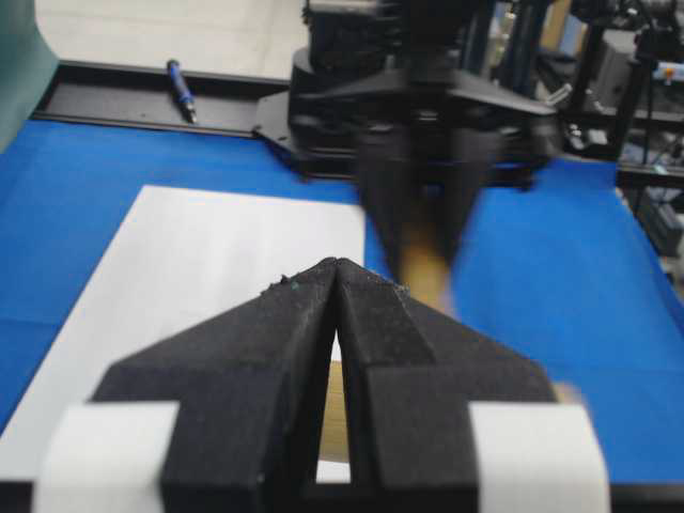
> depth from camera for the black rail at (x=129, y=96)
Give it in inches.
34.3 inches
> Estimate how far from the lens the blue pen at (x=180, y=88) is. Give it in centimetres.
88.0 centimetres
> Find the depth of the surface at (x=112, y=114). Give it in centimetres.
82.4 centimetres
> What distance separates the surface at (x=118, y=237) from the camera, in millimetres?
604 millimetres
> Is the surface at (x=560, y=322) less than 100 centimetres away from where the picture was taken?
Yes
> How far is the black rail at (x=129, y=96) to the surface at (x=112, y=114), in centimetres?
5.9 centimetres
